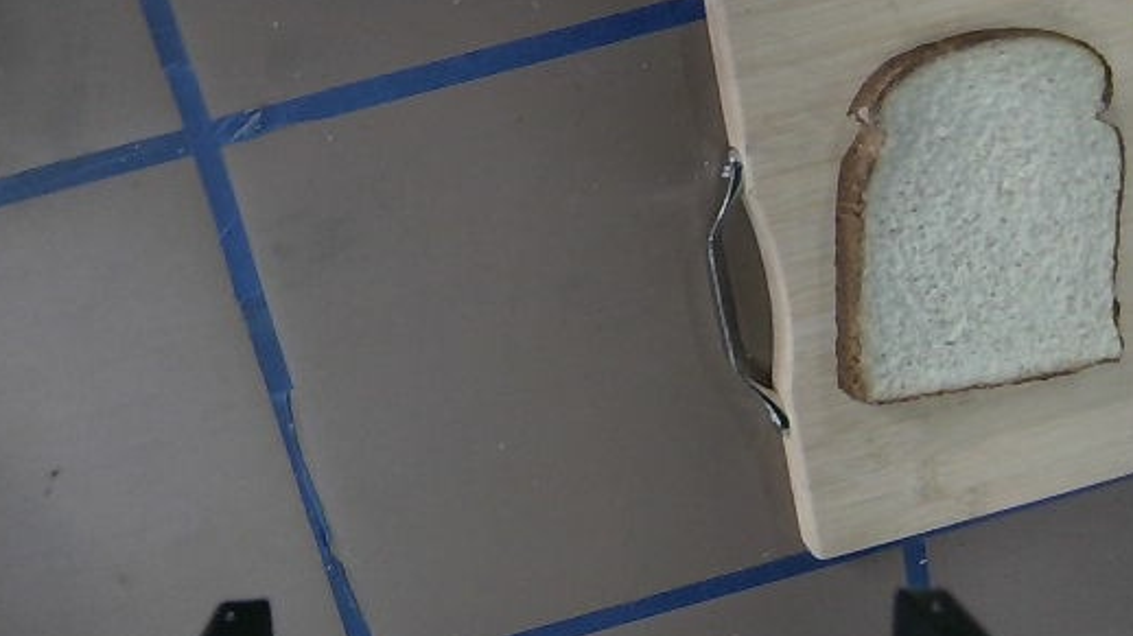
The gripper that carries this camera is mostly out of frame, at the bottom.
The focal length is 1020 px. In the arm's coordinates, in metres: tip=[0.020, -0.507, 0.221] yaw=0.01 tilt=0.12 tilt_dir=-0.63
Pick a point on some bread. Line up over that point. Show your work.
Bread: at (980, 182)
Going straight down, the gripper lands at: (476, 293)
Gap right in the image ≈ 0.187 m
Gap up in the image ≈ 0.038 m
Image right, in the arm's axes = (cos(yaw), sin(yaw)) = (cos(0.01), sin(0.01)) = (1.000, 0.010)
Image up, in the arm's axes = (-sin(yaw), cos(yaw)) = (-0.010, 1.000)
Move = gap right * image right + gap up * image up = 0.187 * (1.000, 0.010) + 0.038 * (-0.010, 1.000) = (0.187, 0.040) m
New position = tip + move = (0.020, -0.507) + (0.187, 0.040) = (0.207, -0.467) m
Distance to move = sqrt(0.187^2 + 0.040^2) = 0.191 m
Lined up before moving (within 0.02 m)? 0.191 >= 0.02, so no
